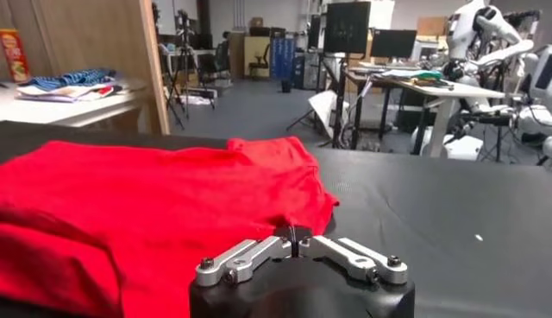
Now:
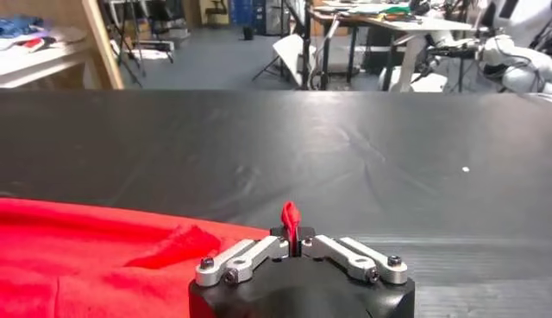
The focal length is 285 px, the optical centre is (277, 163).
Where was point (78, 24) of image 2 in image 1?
[142, 76]
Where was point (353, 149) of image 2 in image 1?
[369, 207]
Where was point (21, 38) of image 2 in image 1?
[96, 86]
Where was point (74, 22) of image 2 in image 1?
[139, 73]
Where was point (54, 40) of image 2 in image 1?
[121, 88]
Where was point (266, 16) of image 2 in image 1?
[304, 72]
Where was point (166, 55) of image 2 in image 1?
[209, 102]
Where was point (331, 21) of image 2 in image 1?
[365, 81]
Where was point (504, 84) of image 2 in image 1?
[545, 152]
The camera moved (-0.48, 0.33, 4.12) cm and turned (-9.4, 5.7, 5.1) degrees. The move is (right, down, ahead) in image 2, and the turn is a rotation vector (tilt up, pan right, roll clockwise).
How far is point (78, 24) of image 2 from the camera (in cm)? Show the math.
Match in image 1: (142, 76)
Lens distortion: small
Without the rotation = (142, 76) rotated by (9.4, -5.7, -5.1) degrees = (84, 30)
Parallax in x = 84 - 78 = 6 px, too small to triangulate
Depth by eye ~ 121.4 cm
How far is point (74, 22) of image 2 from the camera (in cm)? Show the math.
Match in image 1: (139, 73)
Lens distortion: small
Without the rotation = (139, 73) rotated by (9.4, -5.7, -5.1) degrees = (80, 27)
Parallax in x = 80 - 74 = 6 px, too small to triangulate
Depth by eye ~ 120.9 cm
